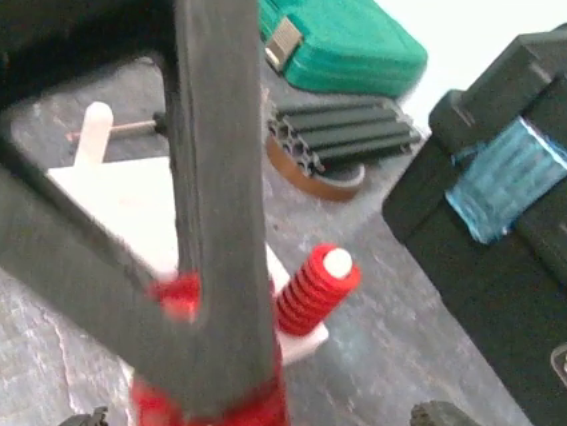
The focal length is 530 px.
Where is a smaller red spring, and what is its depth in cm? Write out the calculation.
Position in the image: (312, 289)
Edge pixels: (296, 273), (333, 310)
Apparent size = √((333 - 296)² + (310 - 273)²) = 52 px
True size ≈ 2.8 cm
Depth = focal length × true size / apparent size = 530 × 2.8 / 52 = 28.5 cm
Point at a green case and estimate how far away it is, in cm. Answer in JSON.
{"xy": [346, 32], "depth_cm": 52.3}
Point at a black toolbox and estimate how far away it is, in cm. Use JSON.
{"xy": [566, 286], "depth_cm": 31.5}
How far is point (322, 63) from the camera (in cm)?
50.1
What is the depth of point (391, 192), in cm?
43.0
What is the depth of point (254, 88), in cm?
7.1
